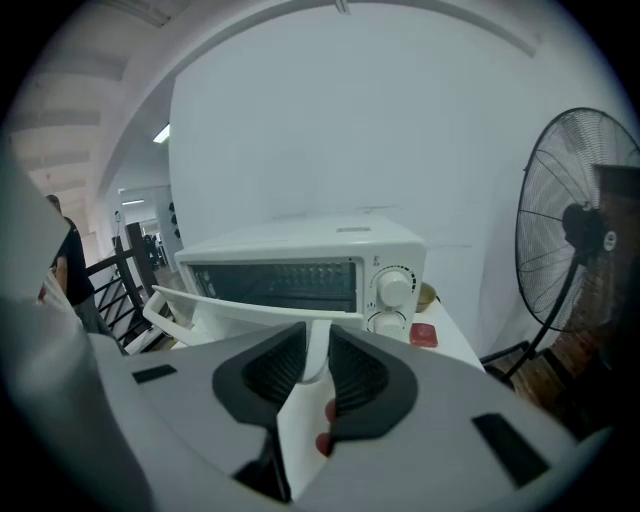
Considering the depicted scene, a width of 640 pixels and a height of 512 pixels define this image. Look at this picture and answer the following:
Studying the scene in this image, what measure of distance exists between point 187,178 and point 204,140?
208mm

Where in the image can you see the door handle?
(165, 317)

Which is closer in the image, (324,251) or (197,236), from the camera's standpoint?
(324,251)

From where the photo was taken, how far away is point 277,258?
0.184 metres

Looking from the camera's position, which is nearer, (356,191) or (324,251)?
(324,251)

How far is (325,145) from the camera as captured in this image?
43.4cm

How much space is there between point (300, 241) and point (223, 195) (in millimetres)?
584

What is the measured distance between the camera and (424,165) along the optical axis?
1.301 feet

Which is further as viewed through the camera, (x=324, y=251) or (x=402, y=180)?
(x=402, y=180)

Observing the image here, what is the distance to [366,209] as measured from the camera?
0.485 metres

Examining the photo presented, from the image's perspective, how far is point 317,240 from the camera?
18.1 centimetres

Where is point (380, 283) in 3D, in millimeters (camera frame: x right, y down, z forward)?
(68, 34, 164)

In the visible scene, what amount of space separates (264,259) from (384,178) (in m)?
0.452

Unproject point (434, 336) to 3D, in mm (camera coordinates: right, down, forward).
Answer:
(265, 193, 276)

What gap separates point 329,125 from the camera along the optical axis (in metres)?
0.407

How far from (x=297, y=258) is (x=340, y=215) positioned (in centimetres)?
37.0

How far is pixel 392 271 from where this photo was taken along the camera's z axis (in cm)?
15.9

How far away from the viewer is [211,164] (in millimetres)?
514
